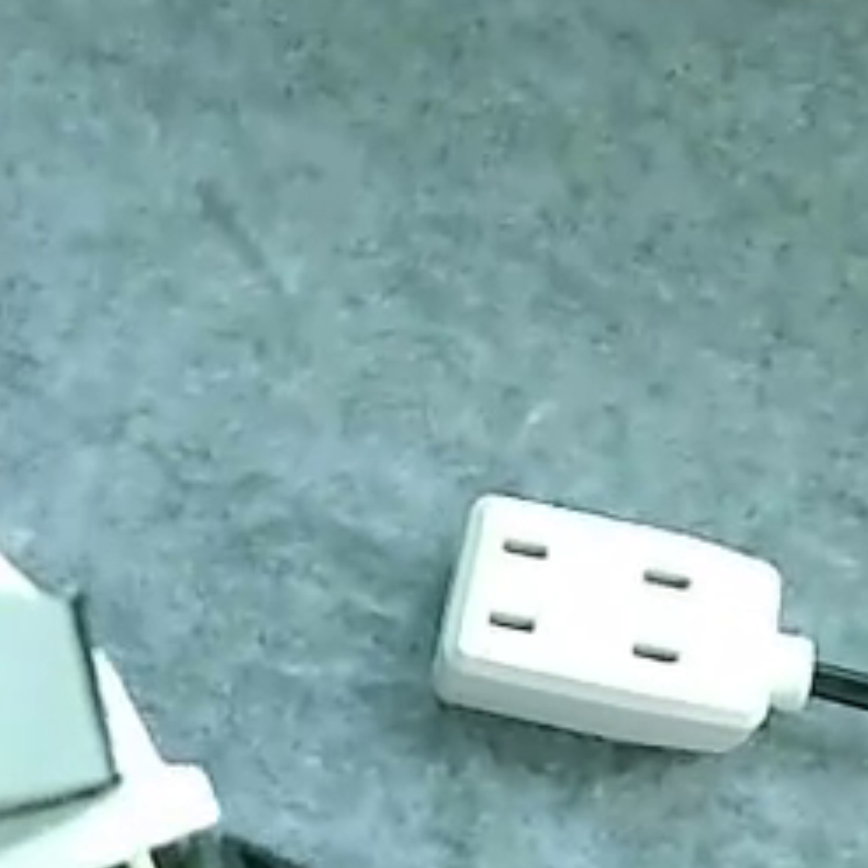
Q1. Pushing the white plug at 589,621 from its right side in the image, would it travel toward the edge or the middle of the photo?
[A] the edge [B] the middle
A1. B

Q2. Suppose a robot must pull the white plug at 589,621, not push it, so it ends up further off-centre in the image. Which side of the white plug at 589,621 should the gripper hold, left or right?
[A] left [B] right
A2. B

